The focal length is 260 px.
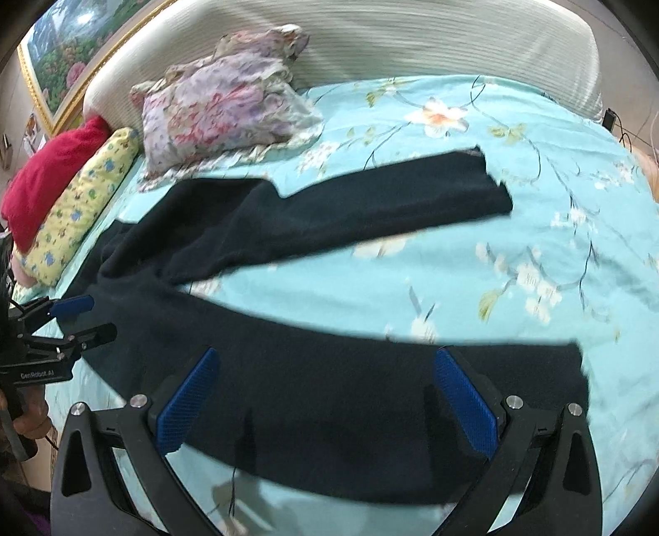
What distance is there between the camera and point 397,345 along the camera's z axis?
0.549ft

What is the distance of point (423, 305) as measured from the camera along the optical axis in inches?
7.34

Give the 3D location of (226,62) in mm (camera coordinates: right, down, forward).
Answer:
(-186, -376, 325)

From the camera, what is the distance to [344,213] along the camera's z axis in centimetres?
24.9

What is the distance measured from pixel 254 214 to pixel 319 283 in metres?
0.109

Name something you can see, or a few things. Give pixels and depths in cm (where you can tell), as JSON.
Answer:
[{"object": "headboard", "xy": [413, 40]}, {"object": "floral bedsheet", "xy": [455, 269], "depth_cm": 19.6}]

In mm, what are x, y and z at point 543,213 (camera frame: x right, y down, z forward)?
(227, -59, 196)

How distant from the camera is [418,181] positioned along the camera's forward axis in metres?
0.246

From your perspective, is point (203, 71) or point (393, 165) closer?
point (393, 165)

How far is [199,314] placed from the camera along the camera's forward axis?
22.4 centimetres

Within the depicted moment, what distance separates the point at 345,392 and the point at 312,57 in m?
0.531

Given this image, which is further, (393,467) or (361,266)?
(361,266)

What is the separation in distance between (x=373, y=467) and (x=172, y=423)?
12.5cm

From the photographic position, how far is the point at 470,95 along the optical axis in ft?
1.064

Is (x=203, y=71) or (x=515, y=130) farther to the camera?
(x=203, y=71)

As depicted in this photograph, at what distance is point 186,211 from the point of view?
0.289m

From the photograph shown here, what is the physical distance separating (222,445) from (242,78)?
1.676 feet

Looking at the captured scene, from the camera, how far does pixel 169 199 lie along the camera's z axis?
275mm
